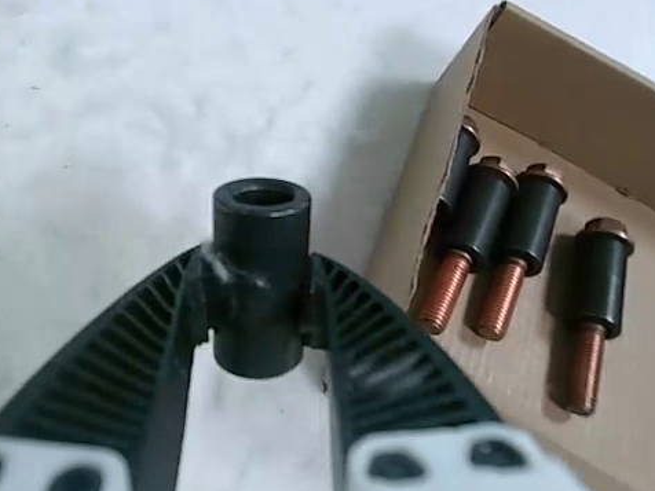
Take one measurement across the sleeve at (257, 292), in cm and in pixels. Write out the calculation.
Real span ≈ 4.4 cm
Opposite edges: (255, 178), (259, 378)
Span in pixels = √((259 − 255)² + (378 − 178)²) = 200 px
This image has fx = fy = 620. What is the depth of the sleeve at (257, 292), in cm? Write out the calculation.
Distance from the camera = focal length × real span / span in pixels = 620 × 4.4 / 200 = 13.6 cm
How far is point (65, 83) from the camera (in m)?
0.21
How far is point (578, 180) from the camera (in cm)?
25.4
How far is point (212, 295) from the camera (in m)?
0.13
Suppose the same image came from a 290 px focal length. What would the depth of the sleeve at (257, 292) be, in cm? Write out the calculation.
Distance from the camera = focal length × real span / span in pixels = 290 × 4.4 / 200 = 6.4 cm
